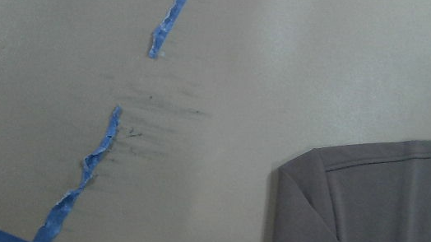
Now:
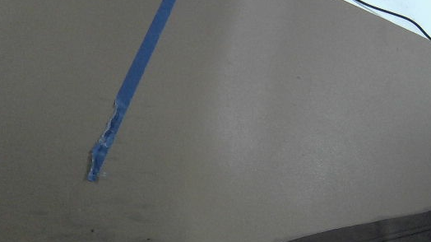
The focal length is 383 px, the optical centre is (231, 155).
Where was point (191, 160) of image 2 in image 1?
[239, 54]
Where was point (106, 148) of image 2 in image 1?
[165, 33]
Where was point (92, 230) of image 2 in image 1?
[151, 97]
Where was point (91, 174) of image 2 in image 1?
[152, 52]
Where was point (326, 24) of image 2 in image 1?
out of view
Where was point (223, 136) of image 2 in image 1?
[269, 37]
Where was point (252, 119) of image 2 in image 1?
[297, 27]
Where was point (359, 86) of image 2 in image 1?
[401, 12]
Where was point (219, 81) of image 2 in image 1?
out of view
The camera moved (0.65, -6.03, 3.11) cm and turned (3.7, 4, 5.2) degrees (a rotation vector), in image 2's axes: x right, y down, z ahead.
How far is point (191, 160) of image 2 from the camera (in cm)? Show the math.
In image 1: (239, 54)
Lens distortion: small
With the camera's turn undone = (239, 54) rotated by (-3.7, -4, -5.2) degrees = (204, 81)
Shift in y = 81 − 160 = -79 px
Pixels from centre = 81 − 155 = -74 px
Depth = (focal length × move down − pixels from centre × move ahead) / shift = (383 × (-6.03) − (-74) × 3.11) / (-79) = (-2309.49 − (-230.14)) / (-79) = -2079.35 / (-79) = 26.3 cm
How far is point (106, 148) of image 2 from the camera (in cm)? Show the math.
In image 1: (165, 33)
Lens distortion: small
With the camera's turn undone = (165, 33) rotated by (-3.7, -4, -5.2) degrees = (129, 66)
Shift in y = 66 − 148 = -82 px
Pixels from centre = 66 − 155 = -89 px
Depth = (focal length × move down − pixels from centre × move ahead) / shift = (383 × (-6.03) − (-89) × 3.11) / (-82) = (-2309.49 − (-276.79)) / (-82) = -2032.7 / (-82) = 24.8 cm
